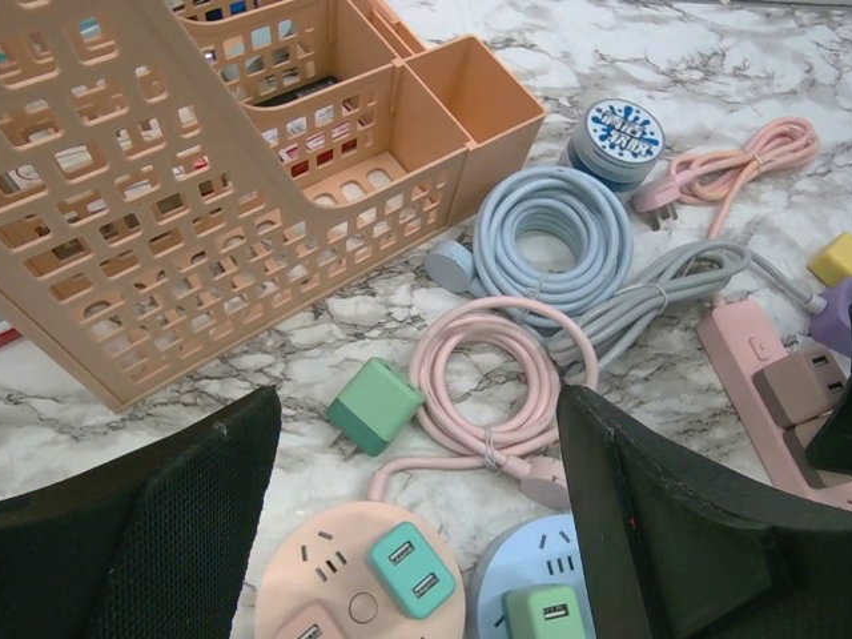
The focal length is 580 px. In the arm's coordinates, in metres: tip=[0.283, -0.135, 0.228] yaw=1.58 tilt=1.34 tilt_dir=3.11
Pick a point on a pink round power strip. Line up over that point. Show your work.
Pink round power strip: at (334, 573)
Spot straight below the gripper: (372, 511)
Offset right in the image ≈ -0.018 m
Offset up in the image ≈ -0.032 m
Image right, in the arm's axes = (cos(yaw), sin(yaw)) = (cos(1.58), sin(1.58)) = (-0.009, 1.000)
Image up, in the arm's axes = (-sin(yaw), cos(yaw)) = (-1.000, -0.009)
Move = offset right × image right + offset up × image up = -0.018 × (-0.009, 1.000) + (-0.032) × (-1.000, -0.009) = (0.032, -0.018) m
Goal = tip + move = (0.283, -0.135) + (0.032, -0.018) = (0.315, -0.153) m
Length of the move = √(0.032² + (-0.018)²) = 0.037 m
Lined up before moving (within 0.02 m)? 0.037 ≥ 0.02, so no
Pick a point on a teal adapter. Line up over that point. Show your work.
Teal adapter: at (377, 402)
Spot straight below the gripper: (372, 511)
Offset right in the image ≈ 0.000 m
Offset up in the image ≈ 0.059 m
Image right, in the arm's axes = (cos(yaw), sin(yaw)) = (cos(1.58), sin(1.58)) = (-0.009, 1.000)
Image up, in the arm's axes = (-sin(yaw), cos(yaw)) = (-1.000, -0.009)
Move = offset right × image right + offset up × image up = 0.000 × (-0.009, 1.000) + 0.059 × (-1.000, -0.009) = (-0.059, -0.001) m
Goal = tip + move = (0.283, -0.135) + (-0.059, -0.001) = (0.224, -0.136) m
Length of the move = √((-0.059)² + (-0.001)²) = 0.059 m
Lined up before moving (within 0.02 m)? 0.059 ≥ 0.02, so no
